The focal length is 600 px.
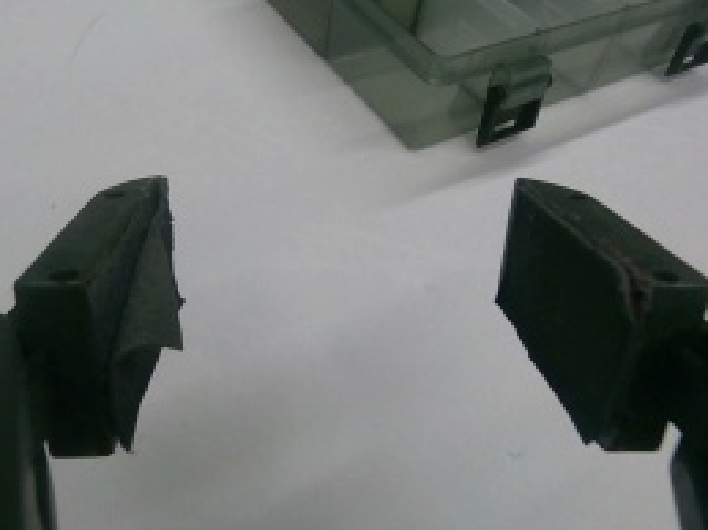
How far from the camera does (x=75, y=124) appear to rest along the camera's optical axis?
0.207 metres

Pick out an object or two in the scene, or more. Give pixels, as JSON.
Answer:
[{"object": "box", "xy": [496, 28]}]

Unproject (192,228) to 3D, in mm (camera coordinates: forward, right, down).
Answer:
(187, -52, -12)

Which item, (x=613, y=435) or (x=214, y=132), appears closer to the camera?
(x=613, y=435)

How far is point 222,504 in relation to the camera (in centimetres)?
13.9

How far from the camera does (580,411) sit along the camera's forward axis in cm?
9.1

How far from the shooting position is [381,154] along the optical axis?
22.3 cm

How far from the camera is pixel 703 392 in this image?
76 millimetres

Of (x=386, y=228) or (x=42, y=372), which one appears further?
(x=386, y=228)

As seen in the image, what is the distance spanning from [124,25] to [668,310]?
0.808 ft

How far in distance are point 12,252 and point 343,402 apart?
0.354 feet

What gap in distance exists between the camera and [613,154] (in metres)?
0.246

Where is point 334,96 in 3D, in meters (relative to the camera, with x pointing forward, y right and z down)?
(0.240, -0.008, -0.068)

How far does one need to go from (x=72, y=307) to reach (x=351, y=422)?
0.099m

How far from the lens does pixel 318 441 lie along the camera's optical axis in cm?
15.2

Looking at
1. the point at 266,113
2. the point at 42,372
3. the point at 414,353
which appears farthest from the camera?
the point at 266,113

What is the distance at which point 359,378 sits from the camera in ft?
0.542

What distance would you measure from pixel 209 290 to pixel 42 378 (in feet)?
0.337
